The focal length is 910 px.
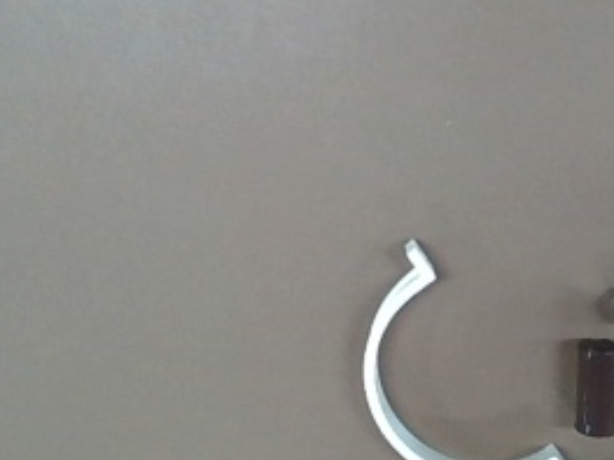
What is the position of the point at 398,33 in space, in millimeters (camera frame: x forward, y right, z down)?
(596, 61, -131)

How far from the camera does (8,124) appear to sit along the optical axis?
2.140 feet

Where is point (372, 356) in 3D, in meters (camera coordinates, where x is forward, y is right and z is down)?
(0.620, 0.046, 0.085)

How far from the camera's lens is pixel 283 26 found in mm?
608

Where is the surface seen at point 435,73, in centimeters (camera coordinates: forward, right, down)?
(59.7, 8.6, -10.5)

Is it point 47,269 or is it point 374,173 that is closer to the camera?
point 374,173

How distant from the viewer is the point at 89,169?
2.126 feet

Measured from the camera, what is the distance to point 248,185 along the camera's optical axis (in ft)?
2.072

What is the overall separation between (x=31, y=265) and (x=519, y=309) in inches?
13.53

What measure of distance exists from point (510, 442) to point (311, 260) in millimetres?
190

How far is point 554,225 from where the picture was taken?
60.1cm

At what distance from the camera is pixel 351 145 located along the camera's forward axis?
61.5 centimetres

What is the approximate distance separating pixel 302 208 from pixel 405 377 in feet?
0.453

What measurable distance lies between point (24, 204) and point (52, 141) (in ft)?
0.163

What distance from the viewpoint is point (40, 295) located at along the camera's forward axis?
0.671 m

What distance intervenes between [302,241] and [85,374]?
186 millimetres

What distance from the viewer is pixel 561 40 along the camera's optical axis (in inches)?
22.79

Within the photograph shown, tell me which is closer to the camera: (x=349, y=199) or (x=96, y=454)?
(x=349, y=199)

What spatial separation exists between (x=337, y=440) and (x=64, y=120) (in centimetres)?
29.3

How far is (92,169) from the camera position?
25.50 inches
